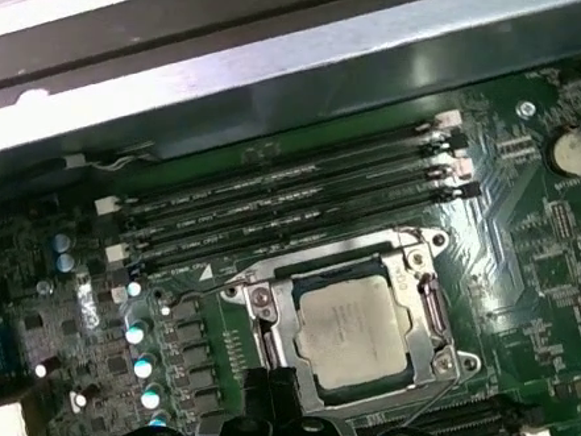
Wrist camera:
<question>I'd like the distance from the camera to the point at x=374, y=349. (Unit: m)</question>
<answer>0.232 metres</answer>
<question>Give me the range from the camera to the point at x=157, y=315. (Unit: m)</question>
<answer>0.233 metres</answer>
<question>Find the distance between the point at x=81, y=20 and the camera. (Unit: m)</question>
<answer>0.081 metres</answer>
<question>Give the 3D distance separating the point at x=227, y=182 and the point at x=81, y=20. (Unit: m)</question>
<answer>0.152 metres</answer>
